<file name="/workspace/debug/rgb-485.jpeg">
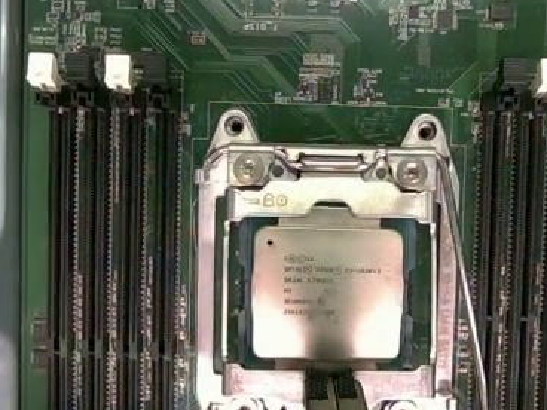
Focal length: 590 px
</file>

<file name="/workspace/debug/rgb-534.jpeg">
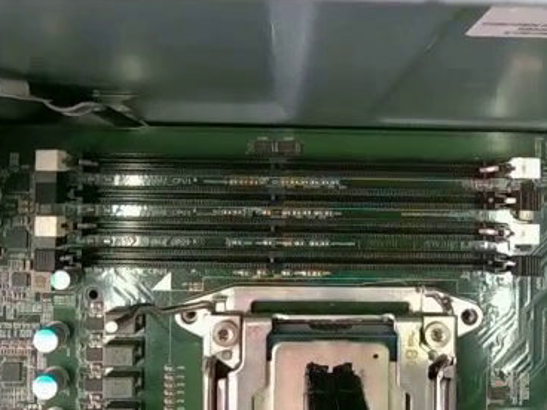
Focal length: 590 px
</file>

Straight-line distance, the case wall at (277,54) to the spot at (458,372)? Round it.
Somewhere around 0.13 m.
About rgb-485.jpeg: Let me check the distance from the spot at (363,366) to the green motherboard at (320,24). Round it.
0.10 m or so.
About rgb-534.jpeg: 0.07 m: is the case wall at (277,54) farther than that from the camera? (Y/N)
Y
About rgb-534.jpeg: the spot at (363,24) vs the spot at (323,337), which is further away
I think the spot at (323,337).
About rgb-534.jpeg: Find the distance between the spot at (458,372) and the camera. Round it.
About 0.20 m from the camera.
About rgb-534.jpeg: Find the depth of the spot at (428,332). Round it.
Roughly 0.19 m.
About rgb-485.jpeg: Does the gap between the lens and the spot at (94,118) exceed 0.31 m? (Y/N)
N
